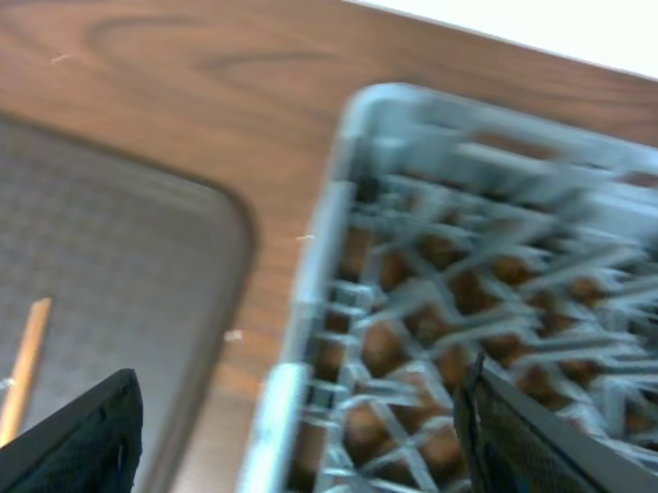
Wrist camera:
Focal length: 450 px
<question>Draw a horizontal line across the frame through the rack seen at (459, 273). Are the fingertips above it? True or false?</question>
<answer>False.</answer>
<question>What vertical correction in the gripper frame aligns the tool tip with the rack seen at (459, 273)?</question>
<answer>7.9 centimeters down.</answer>
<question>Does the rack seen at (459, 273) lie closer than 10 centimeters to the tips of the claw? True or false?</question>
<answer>False.</answer>
